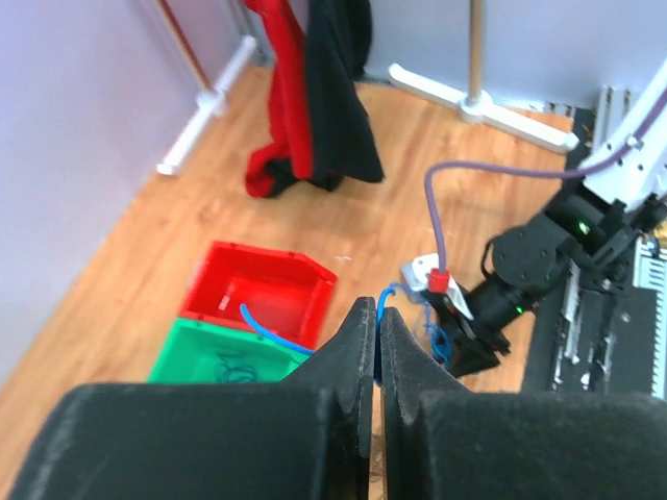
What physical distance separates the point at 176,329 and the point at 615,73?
0.820m

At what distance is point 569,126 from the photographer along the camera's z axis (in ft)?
2.479

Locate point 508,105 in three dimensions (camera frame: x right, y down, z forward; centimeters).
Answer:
(32.7, -27.0, 81.3)

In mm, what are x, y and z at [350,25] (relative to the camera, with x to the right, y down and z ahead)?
(30, -377, 757)

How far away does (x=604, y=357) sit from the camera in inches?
21.67

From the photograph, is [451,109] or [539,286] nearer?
[539,286]

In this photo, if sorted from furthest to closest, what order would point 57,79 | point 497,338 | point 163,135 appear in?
point 163,135 → point 57,79 → point 497,338

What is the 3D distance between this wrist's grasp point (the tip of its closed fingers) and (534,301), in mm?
368

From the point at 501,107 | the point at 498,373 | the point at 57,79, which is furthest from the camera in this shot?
the point at 501,107

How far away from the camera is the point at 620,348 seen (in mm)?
550

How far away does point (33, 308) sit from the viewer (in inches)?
28.32

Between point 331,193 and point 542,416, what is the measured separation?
2.436 feet

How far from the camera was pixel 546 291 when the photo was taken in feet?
1.406

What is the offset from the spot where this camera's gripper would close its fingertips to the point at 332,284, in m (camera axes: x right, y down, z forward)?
(-0.014, 0.030, 0.501)

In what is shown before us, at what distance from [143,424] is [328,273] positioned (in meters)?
0.611

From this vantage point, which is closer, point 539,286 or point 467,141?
point 539,286

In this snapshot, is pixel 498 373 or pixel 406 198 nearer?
pixel 498 373

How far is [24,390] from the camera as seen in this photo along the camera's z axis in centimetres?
69.1

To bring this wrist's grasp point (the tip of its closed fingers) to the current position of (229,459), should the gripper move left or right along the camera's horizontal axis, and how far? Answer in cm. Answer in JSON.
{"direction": "left", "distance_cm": 2.2}

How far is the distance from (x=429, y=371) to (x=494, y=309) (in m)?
0.399

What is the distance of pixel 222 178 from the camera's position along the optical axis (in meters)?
0.827

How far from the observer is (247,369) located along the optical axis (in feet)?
2.099

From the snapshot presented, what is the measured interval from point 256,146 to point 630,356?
0.692 m

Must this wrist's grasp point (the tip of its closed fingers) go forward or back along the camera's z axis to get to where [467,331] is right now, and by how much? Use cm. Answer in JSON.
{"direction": "forward", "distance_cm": 30.7}

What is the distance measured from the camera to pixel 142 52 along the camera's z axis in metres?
0.786

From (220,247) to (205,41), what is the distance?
46.4 centimetres

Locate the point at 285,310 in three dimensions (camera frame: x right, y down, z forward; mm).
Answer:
(-69, 90, 673)
